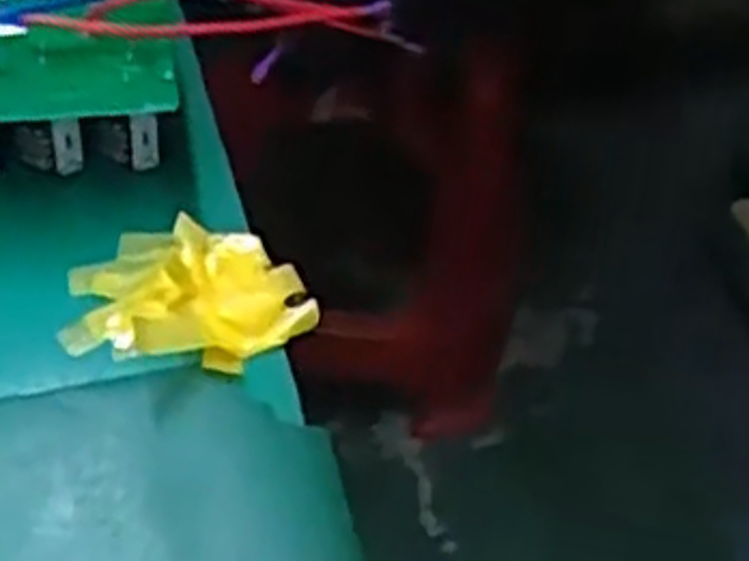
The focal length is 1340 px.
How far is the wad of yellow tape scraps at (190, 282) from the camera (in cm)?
53.0
